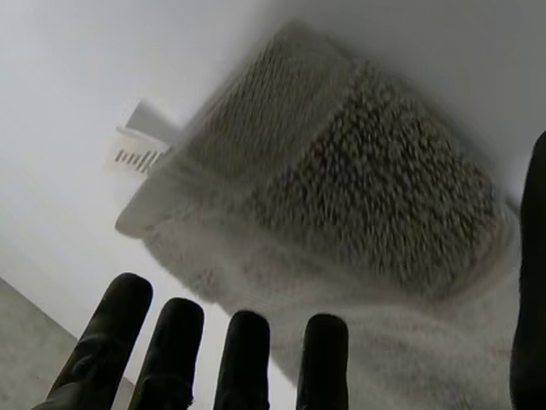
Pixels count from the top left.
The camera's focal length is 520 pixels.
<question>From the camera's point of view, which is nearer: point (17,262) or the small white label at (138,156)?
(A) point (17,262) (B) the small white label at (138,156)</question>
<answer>(B) the small white label at (138,156)</answer>
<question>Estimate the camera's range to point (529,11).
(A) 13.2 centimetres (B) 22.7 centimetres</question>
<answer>(B) 22.7 centimetres</answer>
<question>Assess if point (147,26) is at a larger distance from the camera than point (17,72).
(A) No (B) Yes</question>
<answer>(A) No</answer>
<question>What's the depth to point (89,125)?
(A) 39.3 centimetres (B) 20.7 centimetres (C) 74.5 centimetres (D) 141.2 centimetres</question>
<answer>(A) 39.3 centimetres</answer>
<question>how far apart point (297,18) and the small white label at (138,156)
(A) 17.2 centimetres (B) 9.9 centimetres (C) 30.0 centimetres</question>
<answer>(A) 17.2 centimetres</answer>
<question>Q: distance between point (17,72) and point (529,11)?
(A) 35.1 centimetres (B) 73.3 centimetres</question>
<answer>(A) 35.1 centimetres</answer>
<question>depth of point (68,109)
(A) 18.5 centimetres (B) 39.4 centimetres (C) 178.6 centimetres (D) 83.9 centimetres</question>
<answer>(B) 39.4 centimetres</answer>
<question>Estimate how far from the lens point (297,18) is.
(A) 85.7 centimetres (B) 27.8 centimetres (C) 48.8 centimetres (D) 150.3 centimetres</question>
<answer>(B) 27.8 centimetres</answer>
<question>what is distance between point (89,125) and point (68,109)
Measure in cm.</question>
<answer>1.9 centimetres</answer>
